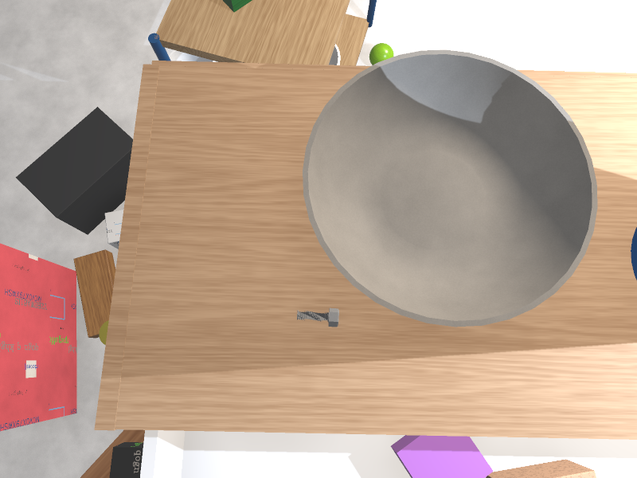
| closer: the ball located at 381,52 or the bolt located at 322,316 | the bolt |
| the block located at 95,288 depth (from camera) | 25.5 inches |
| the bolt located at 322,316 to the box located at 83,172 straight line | 19.7 inches |
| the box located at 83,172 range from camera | 24.5 inches |
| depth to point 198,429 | 10.1 inches |
